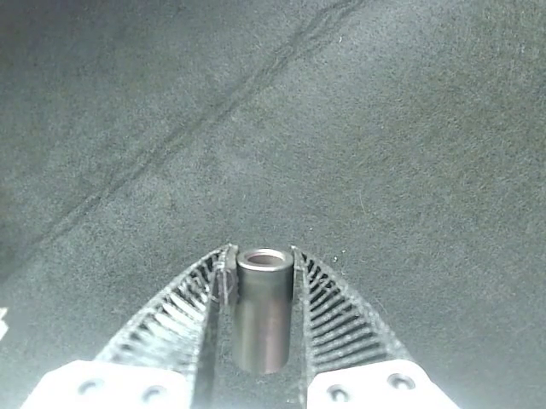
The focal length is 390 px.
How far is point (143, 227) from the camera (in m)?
0.222
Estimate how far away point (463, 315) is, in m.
0.181
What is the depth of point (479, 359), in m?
0.177
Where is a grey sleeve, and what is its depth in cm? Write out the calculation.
Pixel: (262, 310)
Edges: (230, 310), (291, 313)
Apparent size = √((291 - 230)² + (313 - 310)²) = 61 px
Actual size ≈ 2.0 cm
Distance from the camera = focal length × actual size / apparent size = 390 × 2.0 / 61 = 12.8 cm
